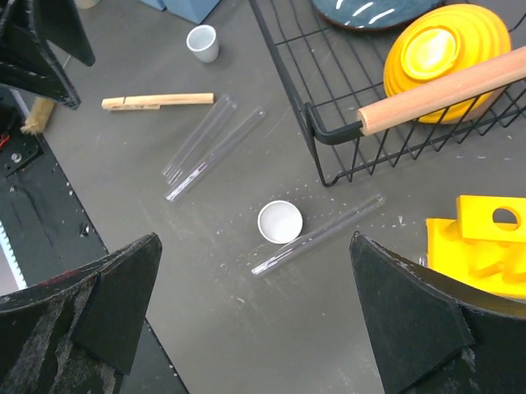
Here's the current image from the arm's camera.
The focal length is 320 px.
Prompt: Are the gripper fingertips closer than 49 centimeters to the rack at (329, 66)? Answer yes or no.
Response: yes

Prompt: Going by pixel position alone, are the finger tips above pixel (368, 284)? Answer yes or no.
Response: Yes.

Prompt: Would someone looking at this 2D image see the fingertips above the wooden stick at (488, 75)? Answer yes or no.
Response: No.

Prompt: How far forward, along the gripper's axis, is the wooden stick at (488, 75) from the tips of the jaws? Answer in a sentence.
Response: The fingertips would come level with the wooden stick at (488, 75) after a forward move of 10.6 centimeters.

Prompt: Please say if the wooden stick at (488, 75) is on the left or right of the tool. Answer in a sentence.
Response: Aligning the TCP with the wooden stick at (488, 75) requires a shift to the right.

